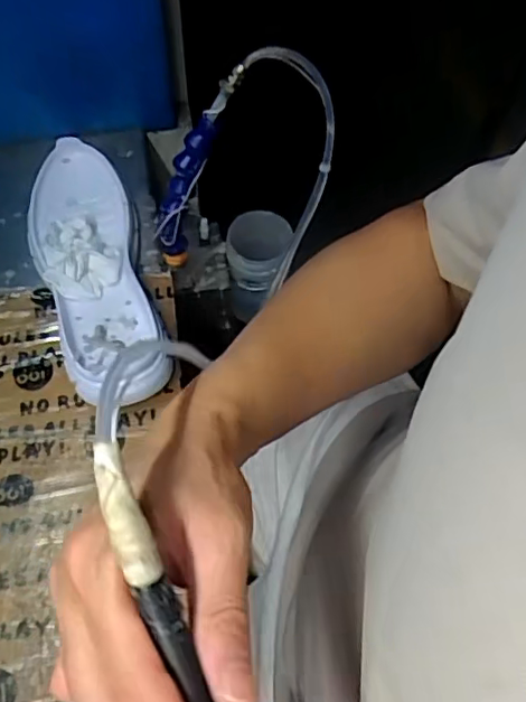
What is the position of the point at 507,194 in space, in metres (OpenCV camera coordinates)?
(0.103, -0.066, 0.282)

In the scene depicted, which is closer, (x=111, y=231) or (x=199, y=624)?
(x=199, y=624)

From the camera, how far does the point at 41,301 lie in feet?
1.953

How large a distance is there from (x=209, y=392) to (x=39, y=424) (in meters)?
0.293

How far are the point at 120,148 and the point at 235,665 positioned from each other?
1.971 ft

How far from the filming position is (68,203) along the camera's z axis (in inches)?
25.17

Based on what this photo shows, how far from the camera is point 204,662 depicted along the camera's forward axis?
21.7cm

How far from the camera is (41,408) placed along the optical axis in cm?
54.9

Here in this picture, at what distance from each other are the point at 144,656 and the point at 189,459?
0.077 metres

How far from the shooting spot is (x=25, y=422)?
540 mm

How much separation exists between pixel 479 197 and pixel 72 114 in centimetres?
49.3

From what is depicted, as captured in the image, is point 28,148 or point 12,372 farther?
point 28,148

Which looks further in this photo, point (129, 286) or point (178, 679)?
point (129, 286)

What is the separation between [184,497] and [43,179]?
500 mm

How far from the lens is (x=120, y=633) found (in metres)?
0.213

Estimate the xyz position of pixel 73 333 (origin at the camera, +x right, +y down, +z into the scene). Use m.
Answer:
(-0.163, -0.015, 0.551)

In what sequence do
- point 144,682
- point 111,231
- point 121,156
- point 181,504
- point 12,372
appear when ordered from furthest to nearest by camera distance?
point 121,156 > point 111,231 > point 12,372 > point 181,504 > point 144,682

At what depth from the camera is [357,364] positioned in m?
0.356

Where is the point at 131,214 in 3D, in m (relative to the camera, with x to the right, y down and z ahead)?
(-0.130, -0.135, 0.638)

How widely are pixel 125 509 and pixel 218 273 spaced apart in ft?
1.619

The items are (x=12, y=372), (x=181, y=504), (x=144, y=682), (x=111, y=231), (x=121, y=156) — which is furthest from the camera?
(x=121, y=156)

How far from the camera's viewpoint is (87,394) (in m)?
0.529

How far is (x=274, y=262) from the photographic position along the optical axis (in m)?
0.687
